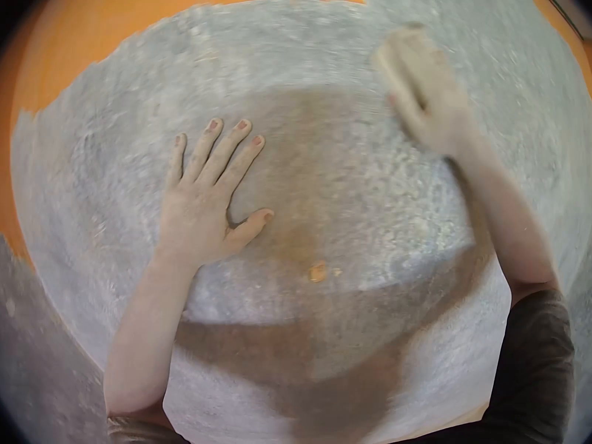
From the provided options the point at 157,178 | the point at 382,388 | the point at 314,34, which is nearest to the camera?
the point at 314,34

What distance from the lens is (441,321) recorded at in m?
0.35

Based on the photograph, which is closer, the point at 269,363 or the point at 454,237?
the point at 454,237

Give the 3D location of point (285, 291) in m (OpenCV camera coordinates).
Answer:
(-0.015, 0.095, 0.305)

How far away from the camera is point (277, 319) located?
1.065 ft

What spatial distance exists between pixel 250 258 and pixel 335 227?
0.371 feet

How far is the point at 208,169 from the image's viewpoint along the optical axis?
22.2 centimetres

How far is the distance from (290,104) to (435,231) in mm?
254

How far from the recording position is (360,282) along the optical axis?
0.998 ft

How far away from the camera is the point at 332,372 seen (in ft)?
1.27

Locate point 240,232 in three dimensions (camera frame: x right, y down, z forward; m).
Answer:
(-0.061, 0.011, 0.244)

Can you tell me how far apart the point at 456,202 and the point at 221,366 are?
1.659 feet

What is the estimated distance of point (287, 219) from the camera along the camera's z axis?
268 mm

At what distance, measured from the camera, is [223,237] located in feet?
0.78

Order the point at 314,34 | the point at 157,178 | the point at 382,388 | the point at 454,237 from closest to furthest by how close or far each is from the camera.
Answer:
the point at 314,34, the point at 157,178, the point at 454,237, the point at 382,388

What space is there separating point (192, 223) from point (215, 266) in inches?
3.43

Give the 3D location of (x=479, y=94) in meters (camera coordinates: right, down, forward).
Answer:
(0.261, -0.190, 0.209)

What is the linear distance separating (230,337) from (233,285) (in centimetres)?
11.3

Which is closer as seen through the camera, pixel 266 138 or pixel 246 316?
pixel 266 138

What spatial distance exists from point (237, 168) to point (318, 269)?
0.531 feet

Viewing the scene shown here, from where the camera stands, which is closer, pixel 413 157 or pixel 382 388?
pixel 413 157

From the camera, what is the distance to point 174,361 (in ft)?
1.22

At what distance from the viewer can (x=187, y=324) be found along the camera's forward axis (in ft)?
1.07
